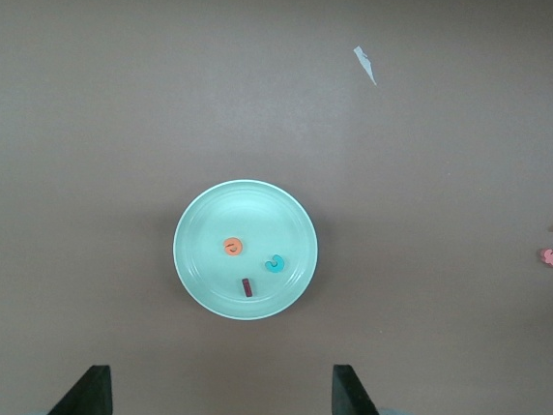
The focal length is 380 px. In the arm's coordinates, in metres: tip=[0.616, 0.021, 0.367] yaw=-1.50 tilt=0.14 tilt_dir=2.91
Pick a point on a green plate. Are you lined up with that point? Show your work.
Green plate: at (253, 212)
Where the gripper would land: (250, 218)
Offset right in the image ≈ 0.006 m
Offset up in the image ≈ 0.008 m
Image right, in the arm's axes = (cos(yaw), sin(yaw)) = (cos(-1.50), sin(-1.50)) = (0.071, -0.997)
Image up, in the arm's axes = (-sin(yaw), cos(yaw)) = (0.997, 0.071)
Move = offset right × image right + offset up × image up = 0.006 × (0.071, -0.997) + 0.008 × (0.997, 0.071) = (0.008, -0.005) m
Goal = tip + move = (0.616, 0.021) + (0.008, -0.005) = (0.624, 0.016) m
Distance to move = √(0.008² + (-0.005)²) = 0.009 m
Lined up (within 0.02 m)? 0.009 < 0.02, so yes
